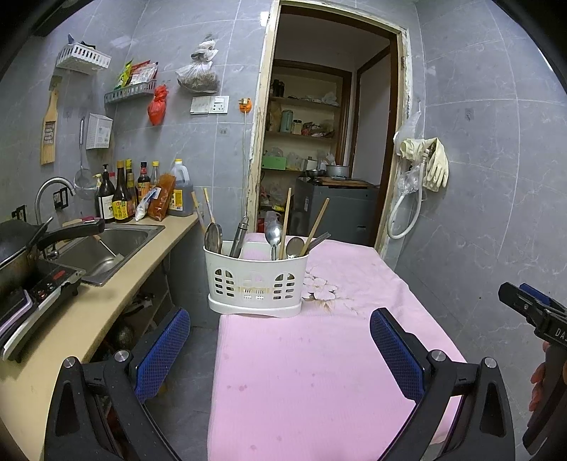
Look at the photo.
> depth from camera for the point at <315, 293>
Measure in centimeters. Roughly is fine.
49cm
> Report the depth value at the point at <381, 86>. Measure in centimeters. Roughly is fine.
122cm
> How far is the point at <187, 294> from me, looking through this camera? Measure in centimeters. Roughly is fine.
114cm
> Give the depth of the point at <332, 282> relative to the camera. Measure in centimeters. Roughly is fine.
55cm
